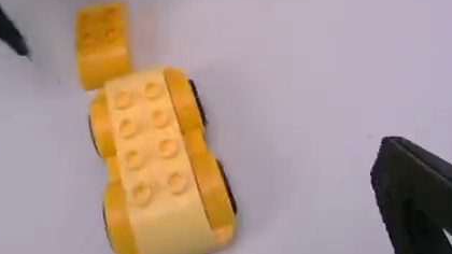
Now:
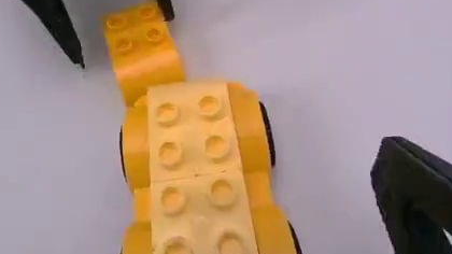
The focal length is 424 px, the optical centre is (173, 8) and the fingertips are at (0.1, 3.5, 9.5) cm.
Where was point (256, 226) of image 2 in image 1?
[193, 165]
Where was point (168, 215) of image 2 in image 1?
[132, 169]
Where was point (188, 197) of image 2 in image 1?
[144, 155]
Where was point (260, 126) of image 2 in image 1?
[191, 97]
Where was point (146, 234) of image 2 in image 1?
[119, 186]
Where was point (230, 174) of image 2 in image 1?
[171, 135]
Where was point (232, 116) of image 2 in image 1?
[169, 94]
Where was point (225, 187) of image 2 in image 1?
[168, 143]
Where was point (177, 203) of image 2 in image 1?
[137, 161]
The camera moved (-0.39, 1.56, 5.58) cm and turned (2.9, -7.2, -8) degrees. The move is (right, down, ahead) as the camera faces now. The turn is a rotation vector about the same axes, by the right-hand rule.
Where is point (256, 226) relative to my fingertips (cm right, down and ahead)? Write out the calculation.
Same point in image 1: (193, 165)
Lens distortion: small
Without the rotation = (193, 165) rotated by (-2.9, 7.2, 8) degrees = (223, 197)
Parallax in x = 223 - 256 = -33 px
Pixels from centre = 223 - 173 = 50 px
Depth = (focal length * move right - pixels from centre * move ahead) / parallax = (424 * (-0.39) - 50 * 5.58) / (-33) = (-165.36 - 279) / (-33) = -444.36 / (-33) = 13.5 cm
Right of the camera = (x - centre x) * depth / focal length = (256 - 173) * 13.5 / 424 = 2.6 cm
Down from the camera = (y - centre y) * depth / focal length = (226 - 8) * 13.5 / 424 = 6.9 cm
From the fingertips = (right, down, depth) - fingertips = (2.6, 6.9, 13.5) - (0.1, 3.5, 9.5) = (2.5, 3.4, 4.0) cm
Between the fingers? no
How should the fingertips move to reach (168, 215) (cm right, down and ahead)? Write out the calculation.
Same point in image 1: (132, 169)
Lens distortion: small
Without the rotation = (132, 169) rotated by (-2.9, 7.2, 8) degrees = (161, 189)
Parallax in y = 189 - 215 = -26 px
Pixels from centre = 189 - 8 = 181 px
Depth = (focal length * move down - pixels from centre * move ahead) / parallax = (424 * 1.56 - 181 * 5.58) / (-26) = (661.44 - 1009.98) / (-26) = -348.54 / (-26) = 13.4 cm
Right of the camera = (x - centre x) * depth / focal length = (168 - 173) * 13.4 / 424 = -0.2 cm
Down from the camera = (y - centre y) * depth / focal length = (215 - 8) * 13.4 / 424 = 6.5 cm
From the fingertips = (right, down, depth) - fingertips = (-0.2, 6.5, 13.4) - (0.1, 3.5, 9.5) = (-0.3, 3.0, 3.9) cm
Between the fingers? no
